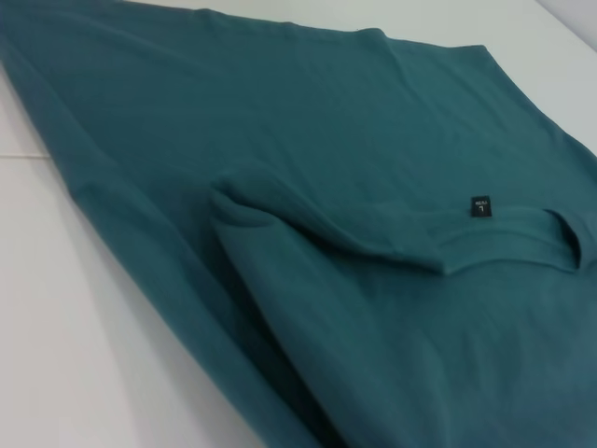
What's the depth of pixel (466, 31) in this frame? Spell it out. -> twenty-eight inches
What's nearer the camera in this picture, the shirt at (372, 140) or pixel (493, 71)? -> the shirt at (372, 140)
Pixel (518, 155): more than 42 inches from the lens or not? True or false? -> false
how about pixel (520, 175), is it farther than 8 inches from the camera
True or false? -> true
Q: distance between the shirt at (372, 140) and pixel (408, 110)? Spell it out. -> three inches
